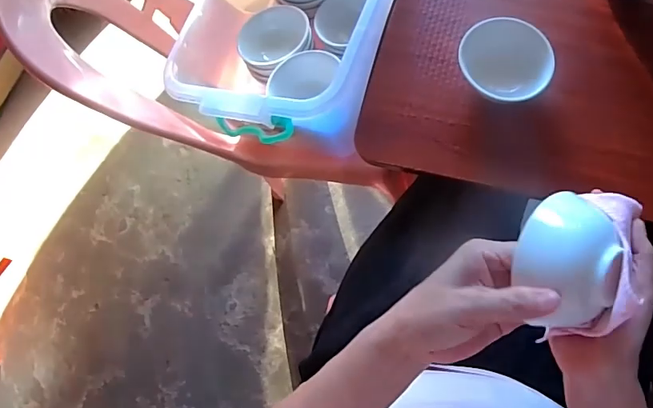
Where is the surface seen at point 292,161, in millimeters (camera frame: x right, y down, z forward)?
(-48, -58, 691)

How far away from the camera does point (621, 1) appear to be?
0.50m

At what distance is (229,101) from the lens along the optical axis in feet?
1.67

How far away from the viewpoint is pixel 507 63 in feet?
1.53

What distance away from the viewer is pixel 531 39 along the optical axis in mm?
464

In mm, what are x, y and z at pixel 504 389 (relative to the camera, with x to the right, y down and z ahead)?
(158, 174, 411)

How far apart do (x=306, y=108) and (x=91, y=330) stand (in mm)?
1004

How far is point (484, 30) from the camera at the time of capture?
0.48 metres

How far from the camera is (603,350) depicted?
29.5 cm

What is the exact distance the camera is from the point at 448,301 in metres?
0.30

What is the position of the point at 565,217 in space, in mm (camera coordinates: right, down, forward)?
(155, 8, 294)

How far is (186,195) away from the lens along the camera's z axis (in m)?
1.20

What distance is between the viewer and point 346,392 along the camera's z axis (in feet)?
1.13
